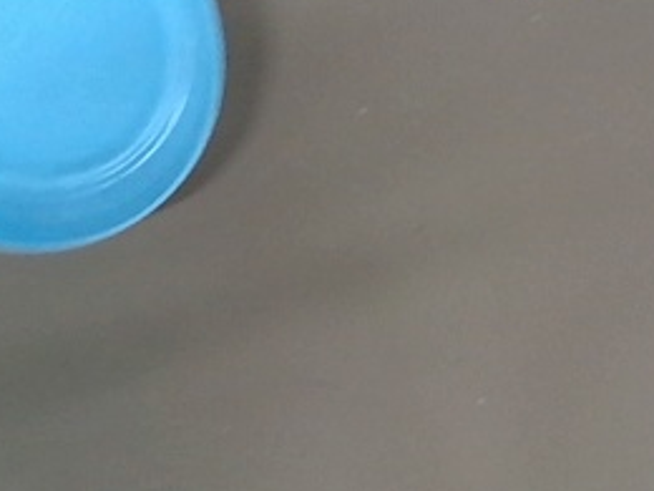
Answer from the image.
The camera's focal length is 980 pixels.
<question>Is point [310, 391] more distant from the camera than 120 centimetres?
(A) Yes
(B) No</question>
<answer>B</answer>
